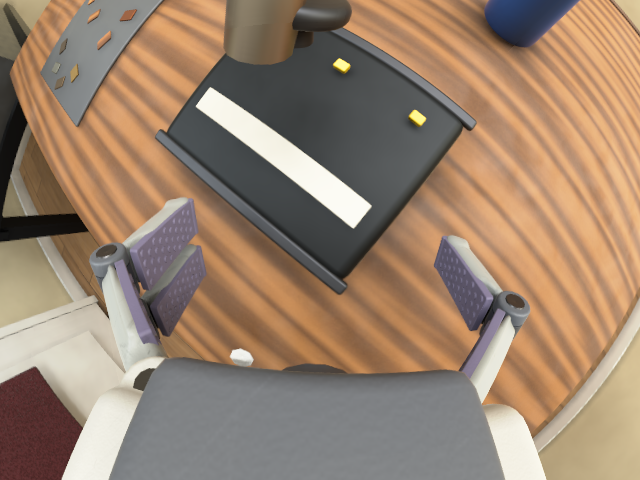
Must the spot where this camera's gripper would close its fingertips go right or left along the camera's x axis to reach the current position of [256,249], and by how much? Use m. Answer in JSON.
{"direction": "left", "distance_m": 0.046}

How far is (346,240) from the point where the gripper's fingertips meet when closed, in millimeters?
18

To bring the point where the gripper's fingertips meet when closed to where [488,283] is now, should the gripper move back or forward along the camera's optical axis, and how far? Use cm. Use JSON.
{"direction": "back", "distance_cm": 3.9}

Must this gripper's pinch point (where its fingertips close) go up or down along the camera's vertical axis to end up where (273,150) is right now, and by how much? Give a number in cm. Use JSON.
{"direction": "up", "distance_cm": 5.0}

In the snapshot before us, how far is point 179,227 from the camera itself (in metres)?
0.110

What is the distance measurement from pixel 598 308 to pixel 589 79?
0.228 meters

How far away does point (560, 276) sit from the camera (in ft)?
0.570

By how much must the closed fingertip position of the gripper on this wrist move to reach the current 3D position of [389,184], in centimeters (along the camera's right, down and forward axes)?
(3.6, -3.1, 0.5)

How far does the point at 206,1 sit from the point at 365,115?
0.732 ft

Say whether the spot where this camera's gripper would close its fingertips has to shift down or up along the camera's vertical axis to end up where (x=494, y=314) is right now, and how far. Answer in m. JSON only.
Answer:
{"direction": "down", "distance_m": 0.023}

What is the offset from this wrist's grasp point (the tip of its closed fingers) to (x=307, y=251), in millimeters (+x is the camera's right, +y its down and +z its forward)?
(-6, 4, 14)

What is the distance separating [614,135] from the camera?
150 millimetres

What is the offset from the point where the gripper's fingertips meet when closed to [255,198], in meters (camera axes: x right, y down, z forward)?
(-0.035, -0.025, 0.014)

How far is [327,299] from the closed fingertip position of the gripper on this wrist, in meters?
0.078

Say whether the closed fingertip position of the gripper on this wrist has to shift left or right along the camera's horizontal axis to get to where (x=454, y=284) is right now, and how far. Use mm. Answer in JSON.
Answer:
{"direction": "right", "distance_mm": 60}

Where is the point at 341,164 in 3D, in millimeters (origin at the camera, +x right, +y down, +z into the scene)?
(11, -39, 140)

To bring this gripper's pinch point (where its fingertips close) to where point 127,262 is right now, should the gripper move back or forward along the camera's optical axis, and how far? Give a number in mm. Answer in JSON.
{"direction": "back", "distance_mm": 53}

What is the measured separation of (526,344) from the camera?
0.599 feet

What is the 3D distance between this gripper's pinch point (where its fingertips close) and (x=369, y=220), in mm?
30

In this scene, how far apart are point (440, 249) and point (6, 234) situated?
3.808ft
